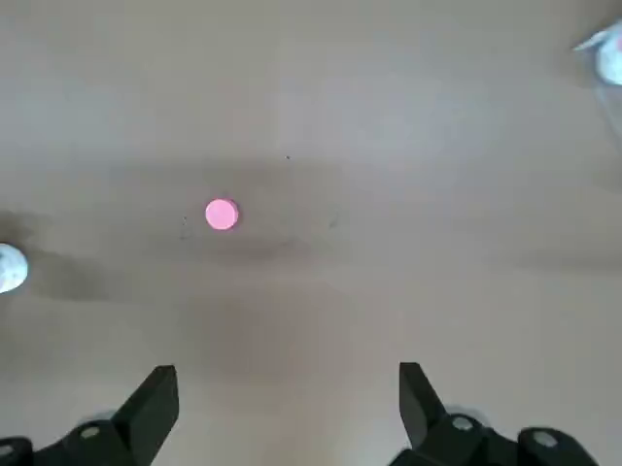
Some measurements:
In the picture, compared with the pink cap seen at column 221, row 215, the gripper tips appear lower.
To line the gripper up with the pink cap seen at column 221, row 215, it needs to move 10.7 cm to the left.
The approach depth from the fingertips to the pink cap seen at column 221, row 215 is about 32.1 cm.
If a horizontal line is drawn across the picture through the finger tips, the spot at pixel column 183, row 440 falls below it.
